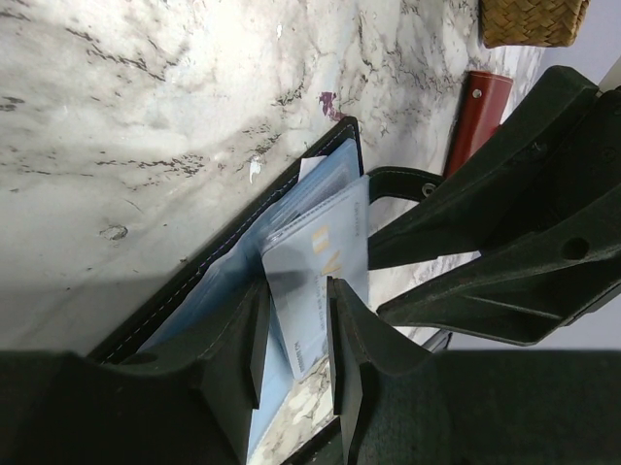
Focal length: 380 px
### Who's farther from the camera here, the point at (550, 70) or the point at (30, 73)?
point at (550, 70)

### camera to the point at (563, 78) distance pls
(in meters)
0.155

### Could you estimate how far the point at (371, 357) is from the camera in meters?
0.072

### Looking at this photo, would you say the point at (366, 446) is nearer to the camera than the point at (491, 207)?
Yes.

### Depth reading at the point at (67, 255) in meters?
0.089

### distance from the point at (366, 446) to the point at (371, 357) in meters?
0.019

### I'm wondering how far the point at (67, 255) is from the point at (563, 78). (in meters)
0.187

